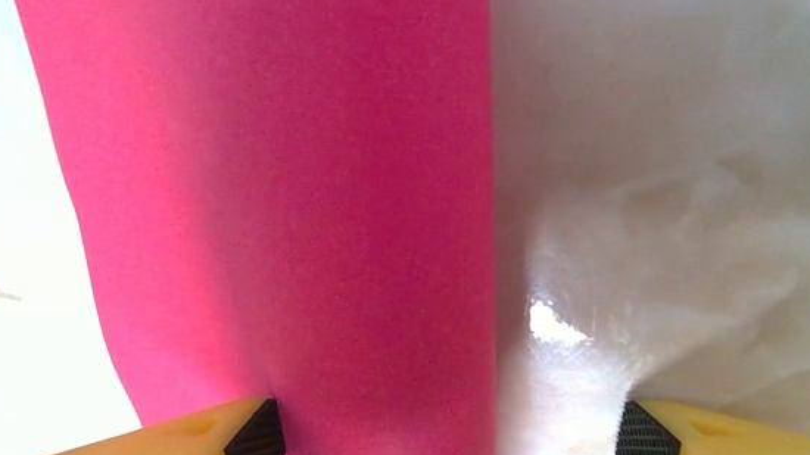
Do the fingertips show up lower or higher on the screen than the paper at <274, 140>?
lower
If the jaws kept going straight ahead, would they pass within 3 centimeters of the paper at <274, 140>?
no
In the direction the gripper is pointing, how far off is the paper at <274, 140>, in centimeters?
~1.2 centimeters
